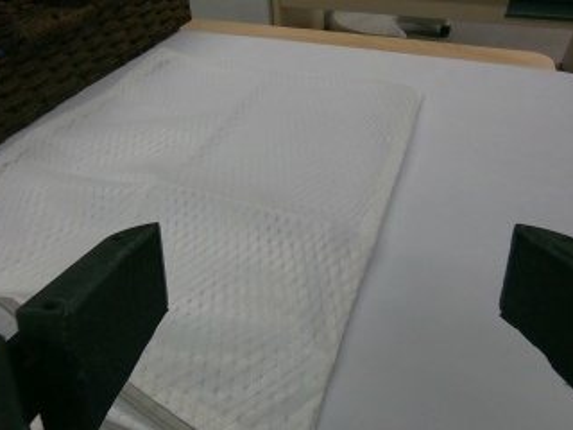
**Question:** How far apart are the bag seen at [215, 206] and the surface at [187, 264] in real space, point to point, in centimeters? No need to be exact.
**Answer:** 5 centimeters

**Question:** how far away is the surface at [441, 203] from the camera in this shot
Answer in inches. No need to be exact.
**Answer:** 9 inches

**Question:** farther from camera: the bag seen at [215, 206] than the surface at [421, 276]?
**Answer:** yes

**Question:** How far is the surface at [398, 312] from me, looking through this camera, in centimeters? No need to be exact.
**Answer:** 19 centimeters

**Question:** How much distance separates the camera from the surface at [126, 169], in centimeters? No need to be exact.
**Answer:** 28 centimeters

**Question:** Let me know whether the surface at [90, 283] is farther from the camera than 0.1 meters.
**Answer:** no

